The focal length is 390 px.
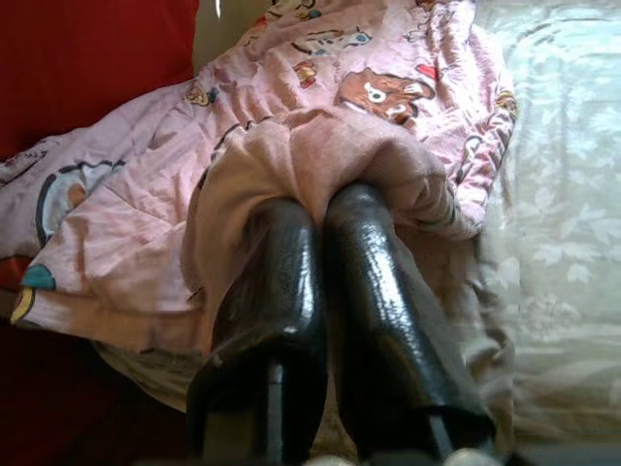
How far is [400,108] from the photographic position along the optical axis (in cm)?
72.6

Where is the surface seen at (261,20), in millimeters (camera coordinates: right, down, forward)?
(-142, -659, 1214)

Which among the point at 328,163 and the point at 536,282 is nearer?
the point at 328,163

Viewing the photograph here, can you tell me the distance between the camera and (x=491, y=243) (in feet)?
1.583

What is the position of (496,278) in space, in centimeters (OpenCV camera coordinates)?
(22.0, 5.6, 44.5)

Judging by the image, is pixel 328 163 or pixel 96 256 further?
pixel 96 256

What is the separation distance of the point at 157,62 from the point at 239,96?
19.0 centimetres

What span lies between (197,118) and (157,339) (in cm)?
45.1

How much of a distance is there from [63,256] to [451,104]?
2.214 feet

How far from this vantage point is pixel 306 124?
0.334 ft

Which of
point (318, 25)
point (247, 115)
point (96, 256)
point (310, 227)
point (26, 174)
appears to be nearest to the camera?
point (310, 227)

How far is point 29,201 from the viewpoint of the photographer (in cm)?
55.6

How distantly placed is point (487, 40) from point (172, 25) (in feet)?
2.273

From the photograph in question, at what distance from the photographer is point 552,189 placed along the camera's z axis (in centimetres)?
54.3

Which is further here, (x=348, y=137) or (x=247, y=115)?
(x=247, y=115)

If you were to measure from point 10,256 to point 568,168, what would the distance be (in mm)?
810

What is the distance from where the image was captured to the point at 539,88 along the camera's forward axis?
2.452 ft

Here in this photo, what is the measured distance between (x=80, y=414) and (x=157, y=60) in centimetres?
75.6

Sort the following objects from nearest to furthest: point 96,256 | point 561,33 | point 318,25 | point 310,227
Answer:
point 310,227
point 96,256
point 561,33
point 318,25

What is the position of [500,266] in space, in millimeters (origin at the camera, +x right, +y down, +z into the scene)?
(230, 44, 456)

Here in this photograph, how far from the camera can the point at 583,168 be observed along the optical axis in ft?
1.867

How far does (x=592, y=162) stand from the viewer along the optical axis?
0.578 m

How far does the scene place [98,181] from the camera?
60.3 cm
